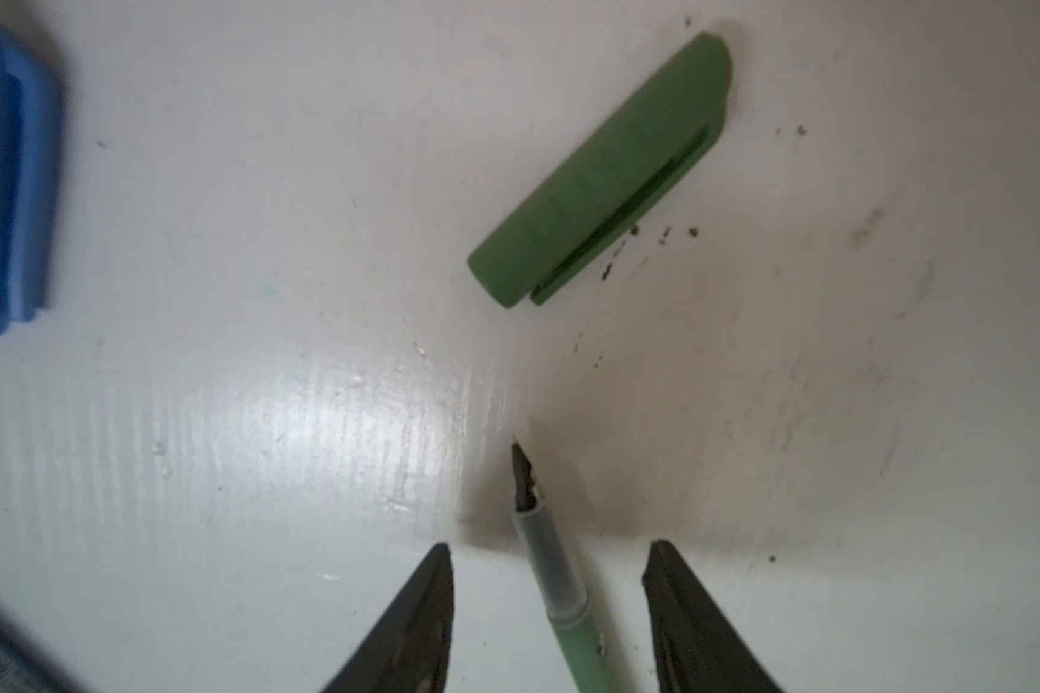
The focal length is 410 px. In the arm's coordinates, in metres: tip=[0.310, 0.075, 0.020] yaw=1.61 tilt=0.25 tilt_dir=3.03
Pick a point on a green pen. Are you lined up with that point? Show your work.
Green pen: at (569, 635)
Spot straight below the gripper: (546, 554)
Error right in the image ≈ 0.005 m
Error up in the image ≈ -0.022 m
Image right, in the arm's axes = (cos(yaw), sin(yaw)) = (cos(1.61), sin(1.61)) = (-0.039, 0.999)
Image up, in the arm's axes = (-sin(yaw), cos(yaw)) = (-0.999, -0.039)
Move = error right * image right + error up * image up = 0.005 * (-0.039, 0.999) + (-0.022) * (-0.999, -0.039) = (0.022, 0.006) m
Target = tip + move = (0.310, 0.075) + (0.022, 0.006) = (0.332, 0.081) m
Length of the move = sqrt(0.022^2 + 0.006^2) = 0.023 m
Lined up (within 0.02 m)? 0.023 >= 0.02, so no
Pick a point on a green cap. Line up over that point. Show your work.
Green cap: at (605, 170)
Spot straight below the gripper: (546, 554)
Error right in the image ≈ 0.010 m
Error up in the image ≈ 0.081 m
Image right, in the arm's axes = (cos(yaw), sin(yaw)) = (cos(1.61), sin(1.61)) = (-0.039, 0.999)
Image up, in the arm's axes = (-sin(yaw), cos(yaw)) = (-0.999, -0.039)
Move = error right * image right + error up * image up = 0.010 * (-0.039, 0.999) + 0.081 * (-0.999, -0.039) = (-0.081, 0.007) m
Target = tip + move = (0.310, 0.075) + (-0.081, 0.007) = (0.229, 0.082) m
Length of the move = sqrt((-0.081)^2 + 0.007^2) = 0.081 m
Lined up before moving (within 0.02 m)? 0.081 >= 0.02, so no
